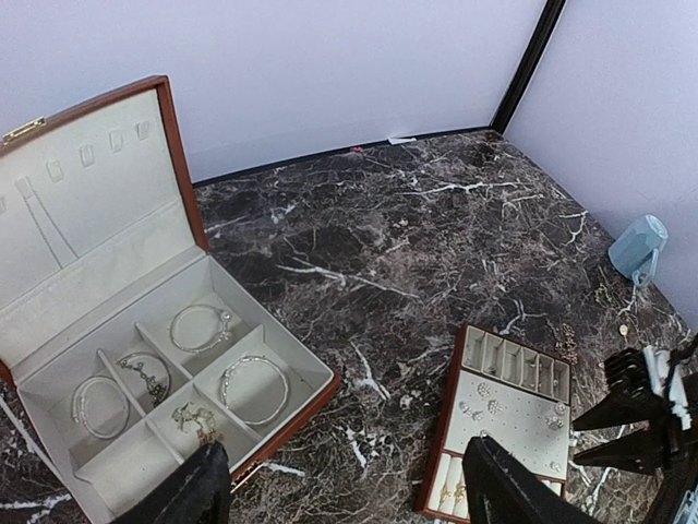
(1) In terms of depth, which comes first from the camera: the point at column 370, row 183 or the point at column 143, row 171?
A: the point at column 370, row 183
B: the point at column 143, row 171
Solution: B: the point at column 143, row 171
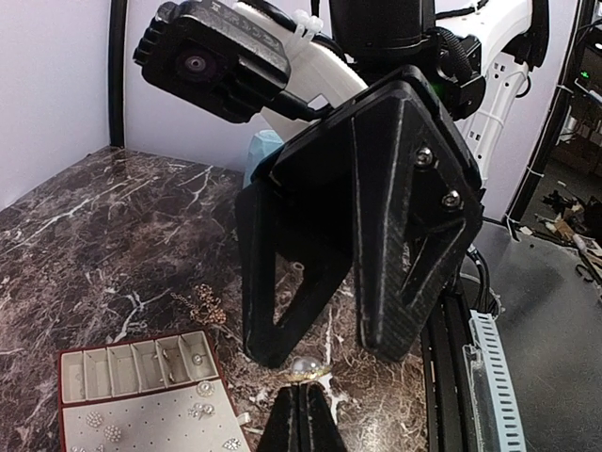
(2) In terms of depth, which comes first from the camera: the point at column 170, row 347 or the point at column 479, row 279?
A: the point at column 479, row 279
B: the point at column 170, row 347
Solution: B: the point at column 170, row 347
